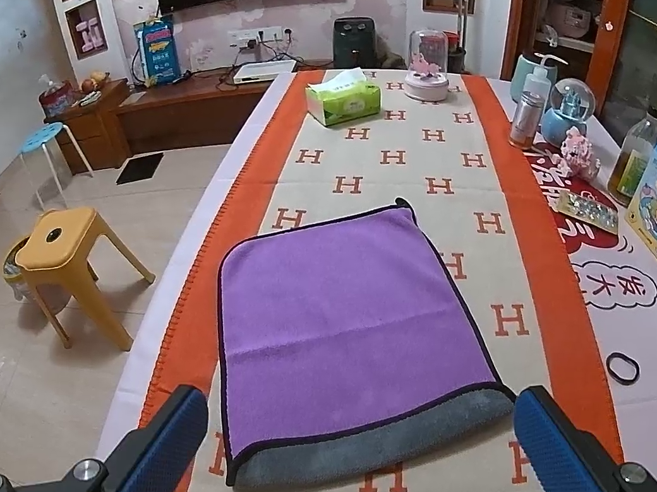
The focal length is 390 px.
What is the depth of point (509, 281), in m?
0.486
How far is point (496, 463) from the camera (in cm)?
33.8
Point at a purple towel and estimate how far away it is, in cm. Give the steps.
Location: (357, 363)
Edges: (221, 377), (469, 314)
Apparent size = √((469 − 221)² + (377 − 314)²) = 256 px
Actual size ≈ 29.3 cm
Depth = focal length × actual size ÷ apparent size = 390 × 29.3 ÷ 256 = 44.6 cm
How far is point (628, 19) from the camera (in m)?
0.611
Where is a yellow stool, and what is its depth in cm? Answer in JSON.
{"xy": [55, 255], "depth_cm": 97.3}
